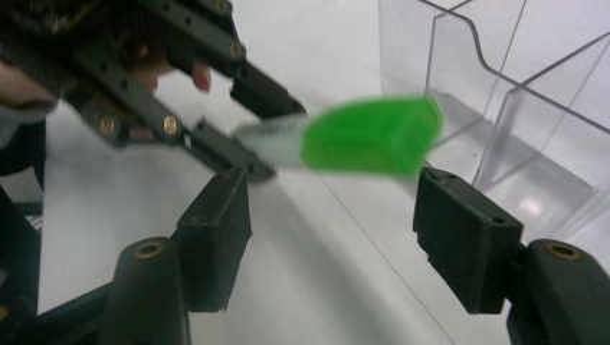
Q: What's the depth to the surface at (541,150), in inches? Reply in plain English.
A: The estimated depth of the surface at (541,150) from the camera is 4.8 in.
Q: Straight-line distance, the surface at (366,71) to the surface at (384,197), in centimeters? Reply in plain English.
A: The segment joining the surface at (366,71) and the surface at (384,197) has a length of 13.4 cm.
